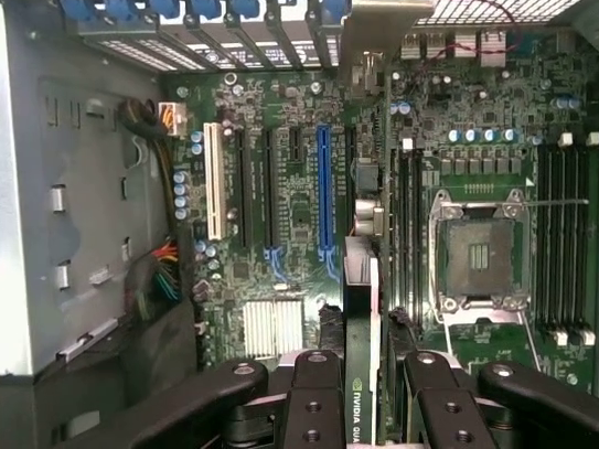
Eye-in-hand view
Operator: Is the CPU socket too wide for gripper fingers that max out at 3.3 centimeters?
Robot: yep
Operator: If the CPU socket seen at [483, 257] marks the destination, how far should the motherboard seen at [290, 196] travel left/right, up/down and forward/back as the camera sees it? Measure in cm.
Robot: right: 14.7, down: 4.6, forward: 0.1
